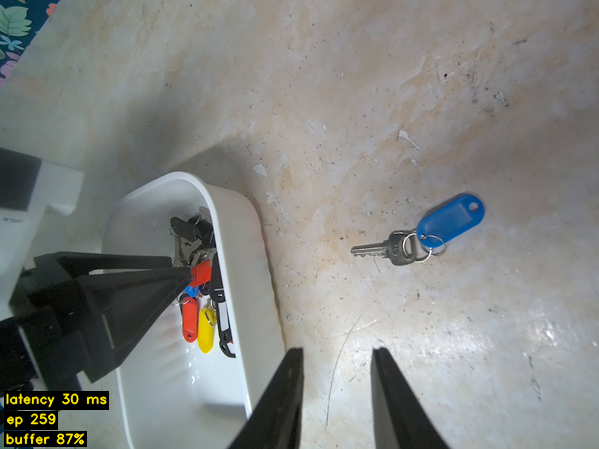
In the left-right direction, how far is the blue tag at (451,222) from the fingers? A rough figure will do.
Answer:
right 87 mm
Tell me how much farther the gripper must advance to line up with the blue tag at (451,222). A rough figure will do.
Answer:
96 mm
